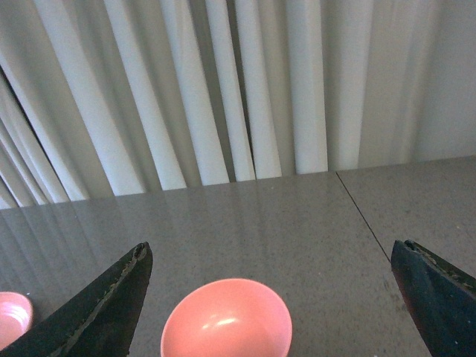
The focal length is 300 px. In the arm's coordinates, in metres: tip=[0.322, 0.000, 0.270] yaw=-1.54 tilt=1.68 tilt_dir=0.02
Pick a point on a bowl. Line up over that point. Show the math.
Bowl: pixel (232, 317)
Spot straight below the gripper: below the image
Offset right in the image ~ -0.053 m
Offset up in the image ~ 0.183 m
Image right, in the arm's axes = (cos(yaw), sin(yaw)) = (cos(-1.54), sin(-1.54)) = (0.031, -1.000)
Image up, in the arm's axes = (-sin(yaw), cos(yaw)) = (1.000, 0.031)
Move = offset right * image right + offset up * image up = -0.053 * (0.031, -1.000) + 0.183 * (1.000, 0.031) = (0.181, 0.059) m
Goal = tip + move = (0.322, 0.000) + (0.181, 0.059) = (0.503, 0.059) m
Length of the move = sqrt(0.181**2 + 0.059**2) = 0.190 m
Lined up before the move (within 0.02 m)? 0.190 >= 0.02, so no
